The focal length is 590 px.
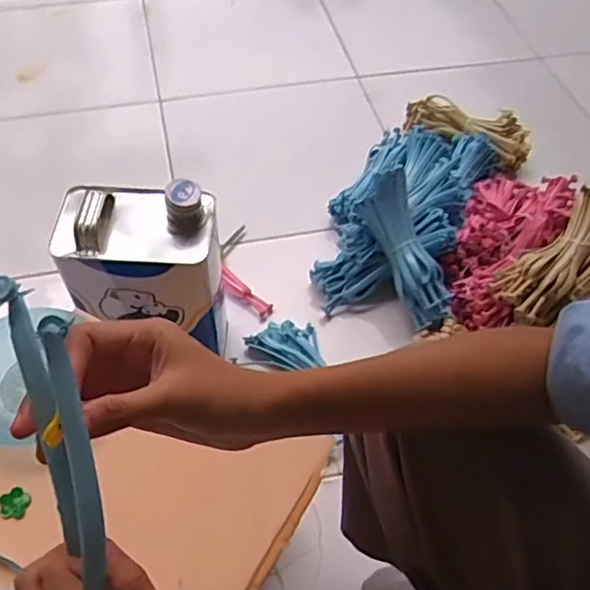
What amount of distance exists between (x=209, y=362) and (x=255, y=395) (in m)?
0.031

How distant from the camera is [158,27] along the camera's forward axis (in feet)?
4.467

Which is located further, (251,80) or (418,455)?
(251,80)

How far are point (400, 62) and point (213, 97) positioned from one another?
0.695m

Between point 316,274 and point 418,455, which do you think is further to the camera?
point 316,274

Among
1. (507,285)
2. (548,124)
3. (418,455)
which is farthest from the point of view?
(548,124)

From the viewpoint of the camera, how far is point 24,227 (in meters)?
1.219

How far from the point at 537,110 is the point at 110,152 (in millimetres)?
864

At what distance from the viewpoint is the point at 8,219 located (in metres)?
1.193

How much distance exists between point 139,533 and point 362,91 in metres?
0.925

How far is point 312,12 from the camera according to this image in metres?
1.408

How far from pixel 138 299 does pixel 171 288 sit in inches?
1.90

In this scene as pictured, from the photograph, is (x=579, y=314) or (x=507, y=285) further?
(x=507, y=285)

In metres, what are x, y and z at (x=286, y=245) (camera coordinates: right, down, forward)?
(-0.015, -0.075, 0.915)

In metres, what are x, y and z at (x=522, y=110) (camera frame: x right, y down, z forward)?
(0.471, -0.380, 1.279)

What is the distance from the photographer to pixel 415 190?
2.867ft

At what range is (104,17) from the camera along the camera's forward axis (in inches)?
52.28

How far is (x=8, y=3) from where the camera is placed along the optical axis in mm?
1297

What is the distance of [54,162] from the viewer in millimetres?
1134

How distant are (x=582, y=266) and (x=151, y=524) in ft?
1.871

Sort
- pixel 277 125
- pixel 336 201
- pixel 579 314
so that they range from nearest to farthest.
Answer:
pixel 579 314, pixel 336 201, pixel 277 125

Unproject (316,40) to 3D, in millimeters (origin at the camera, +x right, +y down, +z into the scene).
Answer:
(49, -599, 1454)

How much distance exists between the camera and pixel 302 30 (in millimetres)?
1434
